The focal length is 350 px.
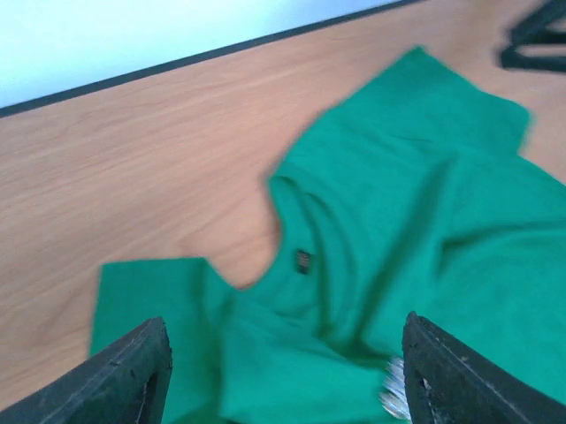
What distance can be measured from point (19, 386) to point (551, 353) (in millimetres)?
384

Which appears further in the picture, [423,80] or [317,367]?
[423,80]

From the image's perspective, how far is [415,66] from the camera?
1.438ft

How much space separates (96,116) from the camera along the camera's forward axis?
32.9 centimetres

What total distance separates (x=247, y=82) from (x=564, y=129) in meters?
0.387

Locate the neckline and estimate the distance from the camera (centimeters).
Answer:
[289, 246], 28.4 centimeters

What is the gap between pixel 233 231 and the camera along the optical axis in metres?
0.289

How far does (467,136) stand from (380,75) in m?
0.125

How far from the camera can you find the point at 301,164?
1.087 feet

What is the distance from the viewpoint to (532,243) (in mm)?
325

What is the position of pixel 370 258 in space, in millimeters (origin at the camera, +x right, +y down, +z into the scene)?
(77, 38, 293)

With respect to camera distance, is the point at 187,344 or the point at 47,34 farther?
the point at 47,34

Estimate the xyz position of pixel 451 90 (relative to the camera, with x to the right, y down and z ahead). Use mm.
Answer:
(212, -152, 424)

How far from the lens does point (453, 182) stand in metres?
0.348

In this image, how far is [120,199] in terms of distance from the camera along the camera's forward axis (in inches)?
11.38

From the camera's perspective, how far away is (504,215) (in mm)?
337

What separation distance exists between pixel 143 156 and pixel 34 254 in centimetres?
11.7

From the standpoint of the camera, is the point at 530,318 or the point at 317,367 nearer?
the point at 317,367
